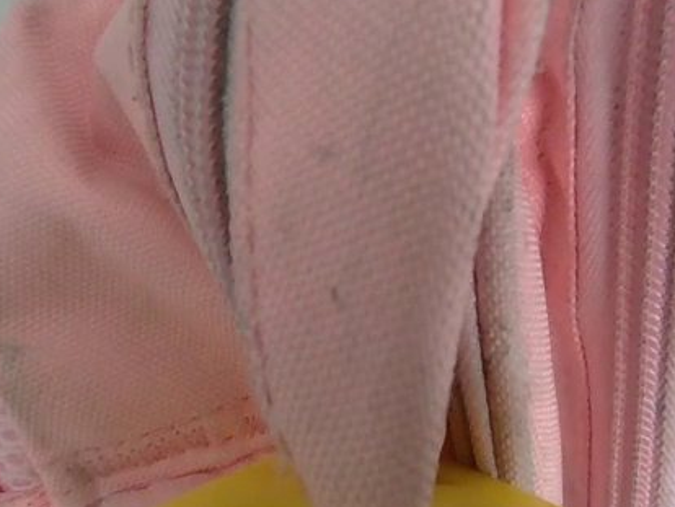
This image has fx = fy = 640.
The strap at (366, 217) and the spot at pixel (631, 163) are 1.6 in apart.
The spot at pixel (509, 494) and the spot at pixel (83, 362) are 2.7 in apart.
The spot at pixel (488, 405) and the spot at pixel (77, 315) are 2.5 in apart.
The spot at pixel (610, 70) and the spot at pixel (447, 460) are 2.0 in apart.
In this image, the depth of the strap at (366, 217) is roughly 2.3 in.
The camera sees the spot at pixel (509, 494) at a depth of 2.9 in.
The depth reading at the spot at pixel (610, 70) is 3.0 in.
